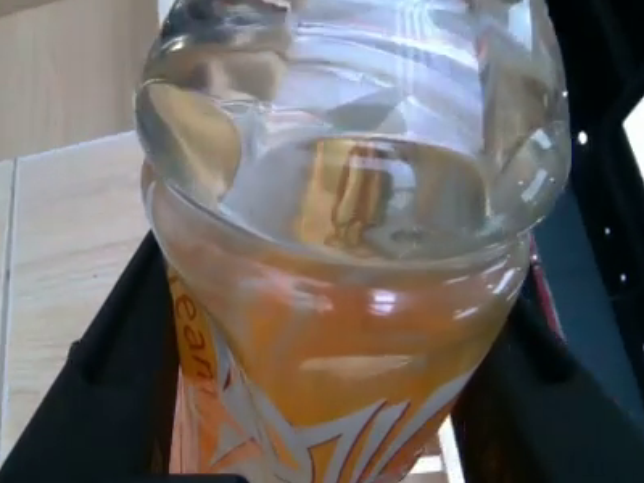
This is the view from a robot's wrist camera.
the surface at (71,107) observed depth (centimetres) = 110.2
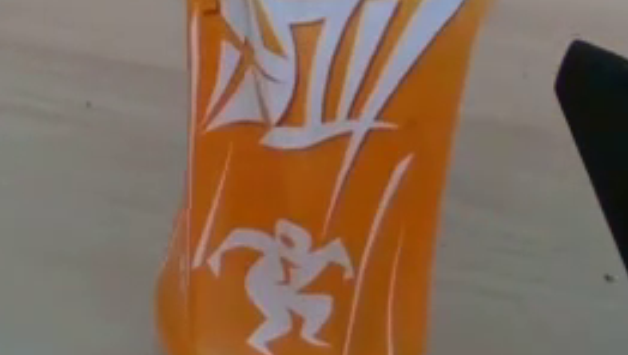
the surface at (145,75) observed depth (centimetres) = 33.9
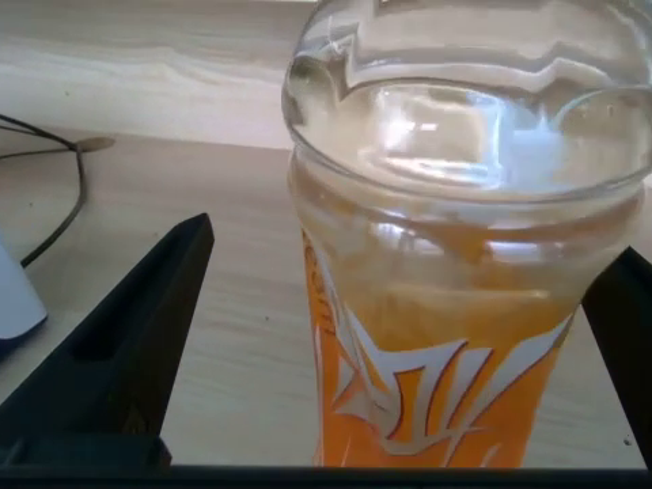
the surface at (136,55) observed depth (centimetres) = 51.5
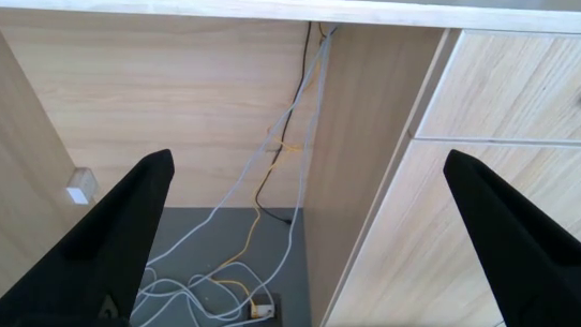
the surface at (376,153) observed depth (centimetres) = 53.3
